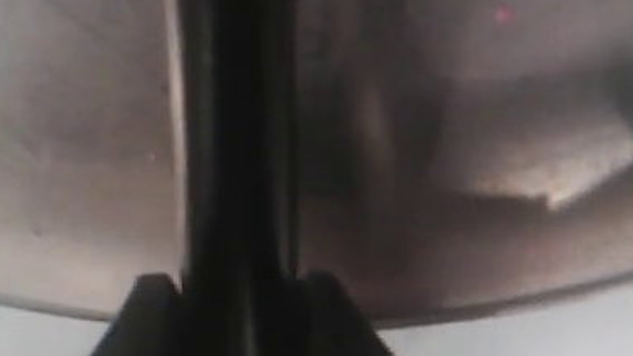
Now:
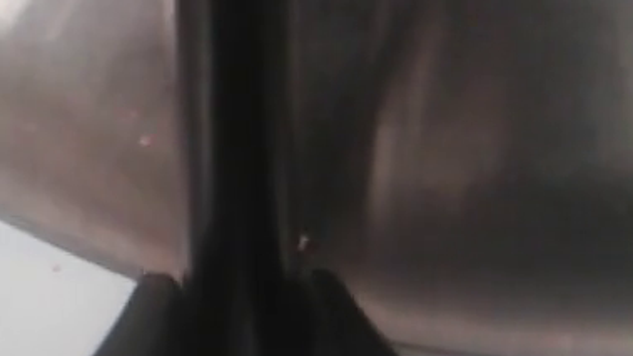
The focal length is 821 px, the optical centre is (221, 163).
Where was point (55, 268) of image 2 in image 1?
out of view
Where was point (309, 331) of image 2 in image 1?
on the gripper
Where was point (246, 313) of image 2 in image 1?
on the gripper
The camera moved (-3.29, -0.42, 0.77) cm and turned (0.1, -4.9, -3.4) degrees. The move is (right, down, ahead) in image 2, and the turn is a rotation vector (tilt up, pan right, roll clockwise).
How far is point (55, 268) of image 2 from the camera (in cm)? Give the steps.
In image 1: out of view, so can't triangulate
Depth ≈ 17.8 cm
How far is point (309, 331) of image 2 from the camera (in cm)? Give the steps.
In image 1: it moves with the camera, so can't triangulate
Depth ≈ 9.9 cm
